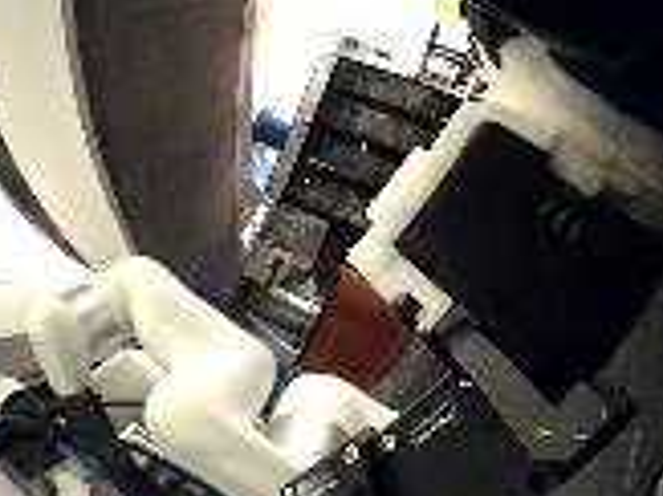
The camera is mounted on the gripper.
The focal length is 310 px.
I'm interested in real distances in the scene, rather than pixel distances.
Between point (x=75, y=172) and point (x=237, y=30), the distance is 172.3 cm.
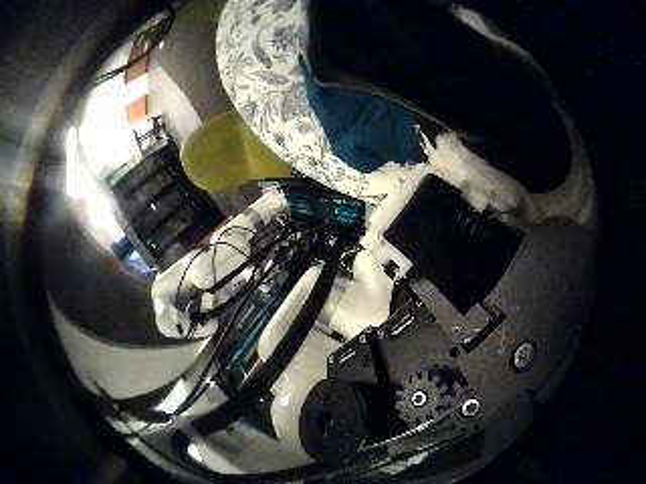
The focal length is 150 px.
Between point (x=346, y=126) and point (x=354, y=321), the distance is 32.7 cm.
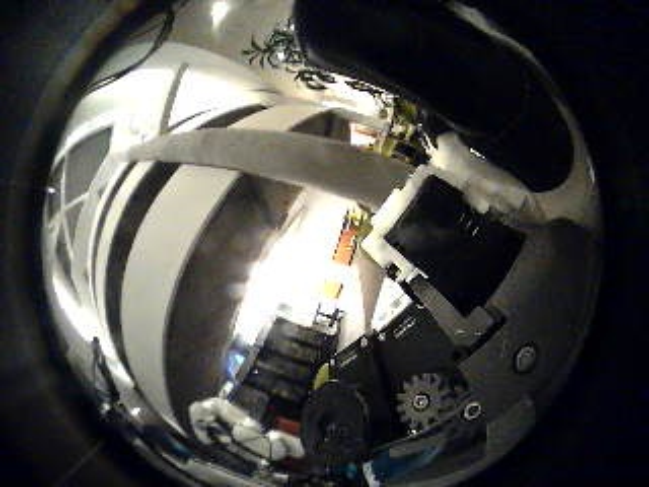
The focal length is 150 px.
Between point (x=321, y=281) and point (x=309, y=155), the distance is 407.8 cm.
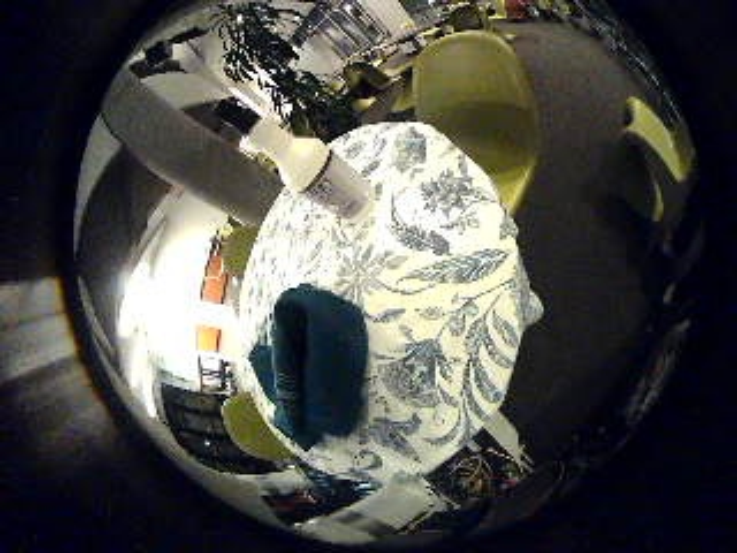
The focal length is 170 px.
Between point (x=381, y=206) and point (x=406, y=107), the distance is 201.2 cm.
